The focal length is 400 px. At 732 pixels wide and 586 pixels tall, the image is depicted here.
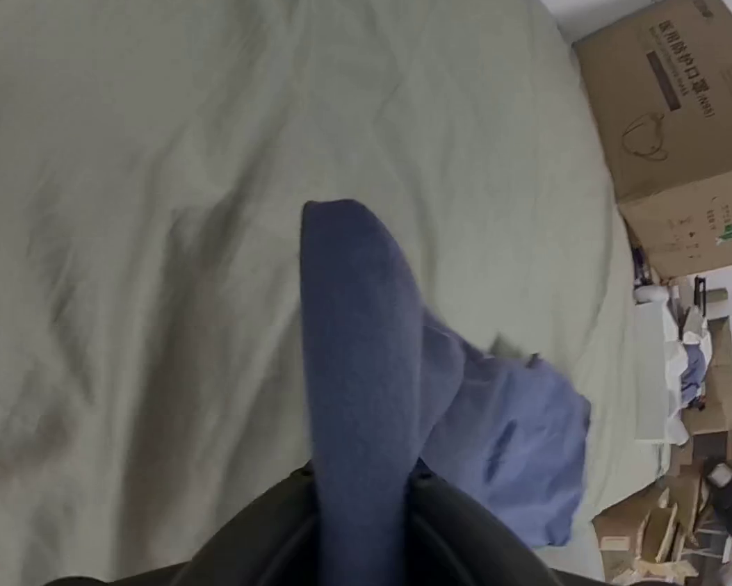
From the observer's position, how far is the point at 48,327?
131 mm

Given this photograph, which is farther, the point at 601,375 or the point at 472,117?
the point at 601,375

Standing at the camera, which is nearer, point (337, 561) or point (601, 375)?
point (337, 561)

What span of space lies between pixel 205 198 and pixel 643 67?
111.0 centimetres

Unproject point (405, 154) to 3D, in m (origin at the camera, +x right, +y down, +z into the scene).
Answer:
(0.030, -0.106, 0.290)

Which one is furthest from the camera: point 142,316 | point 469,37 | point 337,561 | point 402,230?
point 469,37

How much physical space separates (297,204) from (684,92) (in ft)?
3.235

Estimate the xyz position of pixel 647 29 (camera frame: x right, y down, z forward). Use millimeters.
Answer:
(770, -717, 737)

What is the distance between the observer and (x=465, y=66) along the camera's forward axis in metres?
0.391

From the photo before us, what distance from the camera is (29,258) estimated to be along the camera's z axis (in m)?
0.128

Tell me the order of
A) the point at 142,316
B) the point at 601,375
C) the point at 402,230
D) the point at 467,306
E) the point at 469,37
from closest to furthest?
1. the point at 142,316
2. the point at 402,230
3. the point at 467,306
4. the point at 469,37
5. the point at 601,375

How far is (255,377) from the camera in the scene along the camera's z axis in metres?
0.189

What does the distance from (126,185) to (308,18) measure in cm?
19.4

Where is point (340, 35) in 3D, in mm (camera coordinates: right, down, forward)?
(-20, -203, 268)

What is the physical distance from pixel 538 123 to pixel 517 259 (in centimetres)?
26.6

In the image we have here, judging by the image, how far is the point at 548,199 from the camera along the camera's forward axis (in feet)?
1.515

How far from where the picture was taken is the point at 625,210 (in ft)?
2.492

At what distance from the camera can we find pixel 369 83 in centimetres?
27.9

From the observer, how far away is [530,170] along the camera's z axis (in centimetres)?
44.1

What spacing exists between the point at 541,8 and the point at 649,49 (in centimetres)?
31.2

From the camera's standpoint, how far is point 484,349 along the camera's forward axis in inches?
12.30

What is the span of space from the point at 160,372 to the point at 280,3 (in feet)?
0.853

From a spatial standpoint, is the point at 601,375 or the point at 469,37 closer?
the point at 469,37
